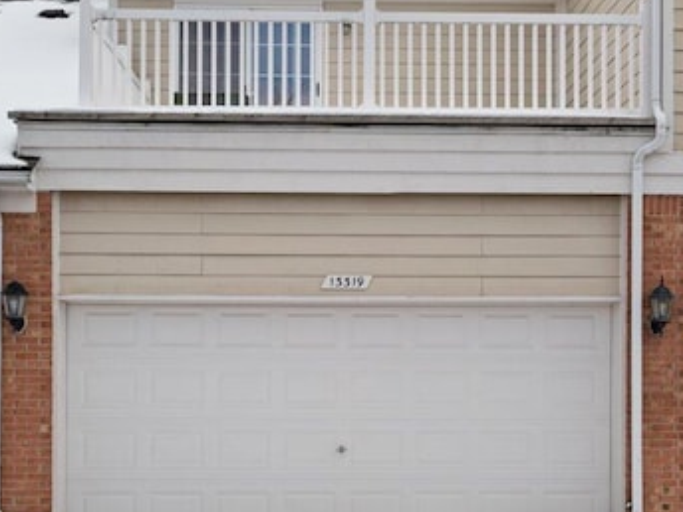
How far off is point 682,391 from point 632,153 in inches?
77.6

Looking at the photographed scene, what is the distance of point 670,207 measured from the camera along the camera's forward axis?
8.51m

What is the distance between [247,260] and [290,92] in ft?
11.8

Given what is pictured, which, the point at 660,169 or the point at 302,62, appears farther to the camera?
the point at 302,62

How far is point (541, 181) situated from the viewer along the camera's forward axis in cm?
853

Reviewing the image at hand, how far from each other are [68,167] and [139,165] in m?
0.56

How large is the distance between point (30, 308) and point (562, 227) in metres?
4.35

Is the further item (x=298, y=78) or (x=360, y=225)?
(x=298, y=78)

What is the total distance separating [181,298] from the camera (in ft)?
28.4

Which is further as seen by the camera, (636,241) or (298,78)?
(298,78)

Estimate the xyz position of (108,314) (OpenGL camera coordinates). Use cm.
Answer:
(-191, -48, -873)

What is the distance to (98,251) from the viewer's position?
8.61m

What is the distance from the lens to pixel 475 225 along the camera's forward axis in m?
8.66

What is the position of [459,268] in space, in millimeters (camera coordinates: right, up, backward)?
(972, -105, -8682)

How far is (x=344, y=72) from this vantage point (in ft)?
39.2

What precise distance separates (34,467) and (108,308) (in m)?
1.36

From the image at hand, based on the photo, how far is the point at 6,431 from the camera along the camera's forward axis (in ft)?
27.7

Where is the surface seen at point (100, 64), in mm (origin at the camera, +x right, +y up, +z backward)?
(-1974, 1570, -8653)

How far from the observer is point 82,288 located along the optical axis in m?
8.61

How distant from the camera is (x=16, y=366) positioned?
847cm

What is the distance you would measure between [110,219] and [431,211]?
8.58ft
